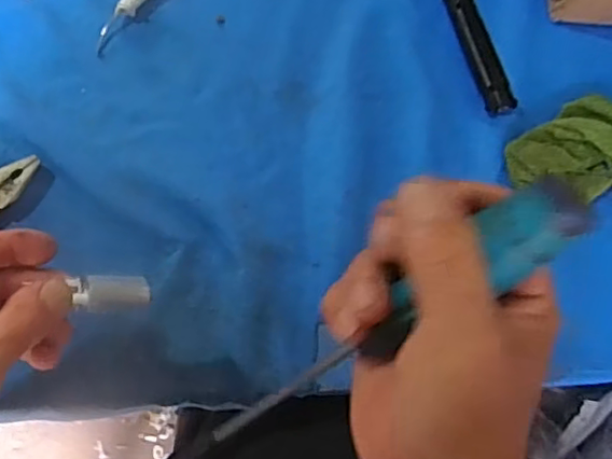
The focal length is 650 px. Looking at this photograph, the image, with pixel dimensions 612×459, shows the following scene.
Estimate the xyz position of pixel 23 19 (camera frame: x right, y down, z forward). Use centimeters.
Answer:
(-21.8, -16.2, 46.5)

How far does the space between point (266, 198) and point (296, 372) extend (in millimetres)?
120

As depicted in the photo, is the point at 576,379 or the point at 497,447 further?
the point at 576,379

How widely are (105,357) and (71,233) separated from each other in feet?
0.290

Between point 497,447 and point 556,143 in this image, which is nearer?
point 497,447

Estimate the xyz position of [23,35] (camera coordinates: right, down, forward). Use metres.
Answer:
(-0.216, -0.149, 0.461)

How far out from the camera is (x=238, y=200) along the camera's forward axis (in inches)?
17.77

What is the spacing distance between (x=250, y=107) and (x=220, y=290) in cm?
14.4

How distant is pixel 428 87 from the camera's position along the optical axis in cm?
51.3

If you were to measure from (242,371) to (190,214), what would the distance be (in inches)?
4.36

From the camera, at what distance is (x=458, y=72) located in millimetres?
520

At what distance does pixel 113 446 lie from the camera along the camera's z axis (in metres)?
0.950

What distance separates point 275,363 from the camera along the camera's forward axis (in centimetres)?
41.6

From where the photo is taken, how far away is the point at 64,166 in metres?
0.432

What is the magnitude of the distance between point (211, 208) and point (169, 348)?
0.332 feet

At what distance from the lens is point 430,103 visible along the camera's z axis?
1.668 ft

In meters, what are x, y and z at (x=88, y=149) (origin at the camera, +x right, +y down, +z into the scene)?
(-0.156, -0.058, 0.442)

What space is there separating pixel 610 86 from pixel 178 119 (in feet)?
1.096

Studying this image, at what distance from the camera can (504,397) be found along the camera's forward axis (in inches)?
10.36

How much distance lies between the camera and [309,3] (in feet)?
1.712
